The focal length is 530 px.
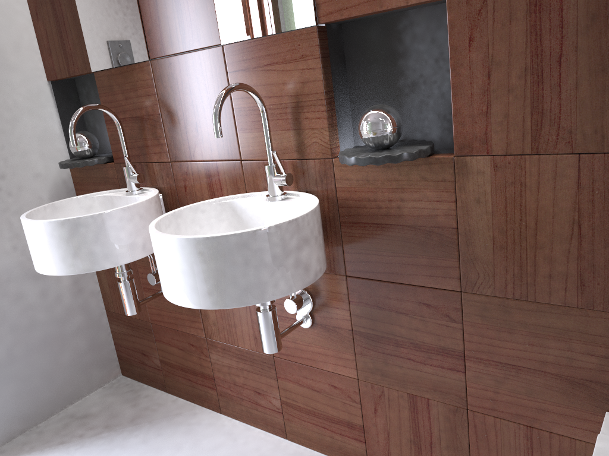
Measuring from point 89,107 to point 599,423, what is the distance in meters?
1.60

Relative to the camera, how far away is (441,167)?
1161 mm

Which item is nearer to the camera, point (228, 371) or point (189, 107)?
point (189, 107)

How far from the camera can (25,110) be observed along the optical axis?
1942mm

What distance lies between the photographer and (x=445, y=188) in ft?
3.84

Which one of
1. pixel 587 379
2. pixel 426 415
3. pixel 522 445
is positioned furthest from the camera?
pixel 426 415

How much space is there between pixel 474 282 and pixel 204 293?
0.60 meters

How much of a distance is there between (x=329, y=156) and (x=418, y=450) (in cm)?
84

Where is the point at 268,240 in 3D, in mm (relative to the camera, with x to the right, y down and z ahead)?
(-76, 26, 1117)

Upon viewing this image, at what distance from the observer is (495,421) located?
127 centimetres

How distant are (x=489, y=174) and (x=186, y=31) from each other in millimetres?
934

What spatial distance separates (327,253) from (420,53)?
0.56 metres

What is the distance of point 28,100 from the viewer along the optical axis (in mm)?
1949

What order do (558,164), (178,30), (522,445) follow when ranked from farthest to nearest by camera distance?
(178,30), (522,445), (558,164)

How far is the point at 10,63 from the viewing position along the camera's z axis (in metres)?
1.89

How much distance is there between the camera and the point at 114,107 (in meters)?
1.80

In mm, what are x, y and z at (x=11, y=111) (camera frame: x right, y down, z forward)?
(-1058, -422, 1905)

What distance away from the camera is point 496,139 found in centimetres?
107

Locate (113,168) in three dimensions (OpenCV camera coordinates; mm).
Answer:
(-690, -216, 1909)

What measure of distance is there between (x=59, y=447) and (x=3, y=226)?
0.82 m

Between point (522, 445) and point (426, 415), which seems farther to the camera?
point (426, 415)

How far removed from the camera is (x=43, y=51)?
6.42 feet

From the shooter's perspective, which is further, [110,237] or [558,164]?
[110,237]
